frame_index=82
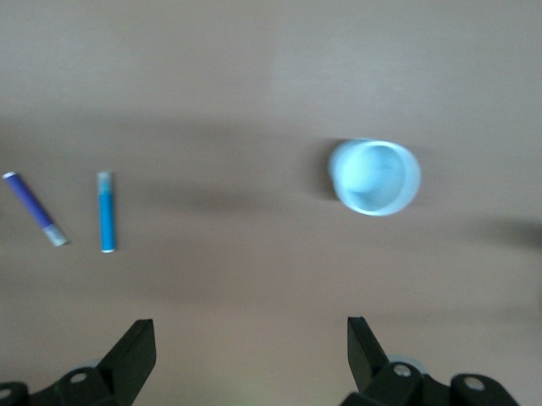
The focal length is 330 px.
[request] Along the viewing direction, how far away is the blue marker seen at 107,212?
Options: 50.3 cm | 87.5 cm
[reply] 50.3 cm
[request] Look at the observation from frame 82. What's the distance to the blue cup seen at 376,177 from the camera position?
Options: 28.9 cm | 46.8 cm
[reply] 46.8 cm
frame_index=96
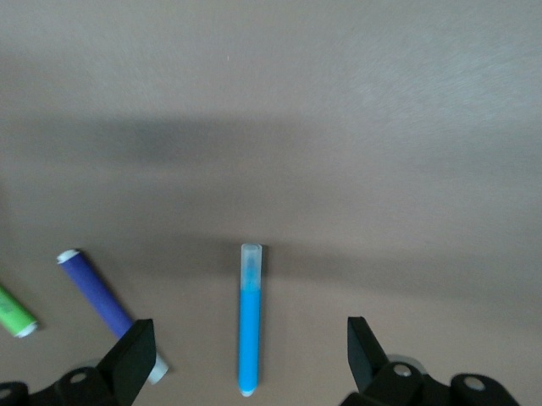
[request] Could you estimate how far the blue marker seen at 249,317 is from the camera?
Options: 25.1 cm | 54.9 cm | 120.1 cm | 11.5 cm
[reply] 25.1 cm
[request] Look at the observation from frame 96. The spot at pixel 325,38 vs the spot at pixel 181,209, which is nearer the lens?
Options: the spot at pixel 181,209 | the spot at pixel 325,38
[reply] the spot at pixel 325,38
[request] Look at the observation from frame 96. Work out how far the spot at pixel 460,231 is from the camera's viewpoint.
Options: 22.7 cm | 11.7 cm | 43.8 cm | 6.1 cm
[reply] 22.7 cm
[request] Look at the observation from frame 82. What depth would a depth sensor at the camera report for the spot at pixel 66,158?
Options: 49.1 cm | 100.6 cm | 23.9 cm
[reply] 49.1 cm
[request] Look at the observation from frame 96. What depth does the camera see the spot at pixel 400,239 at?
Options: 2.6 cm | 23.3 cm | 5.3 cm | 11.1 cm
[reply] 23.3 cm
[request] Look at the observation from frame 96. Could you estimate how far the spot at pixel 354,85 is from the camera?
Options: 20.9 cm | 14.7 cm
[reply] 20.9 cm
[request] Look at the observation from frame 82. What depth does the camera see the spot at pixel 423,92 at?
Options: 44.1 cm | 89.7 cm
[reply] 44.1 cm
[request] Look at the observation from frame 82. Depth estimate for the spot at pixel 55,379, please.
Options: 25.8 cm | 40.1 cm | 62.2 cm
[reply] 62.2 cm
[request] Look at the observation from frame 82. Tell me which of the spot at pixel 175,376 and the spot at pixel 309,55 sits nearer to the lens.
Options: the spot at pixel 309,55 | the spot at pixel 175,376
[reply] the spot at pixel 309,55
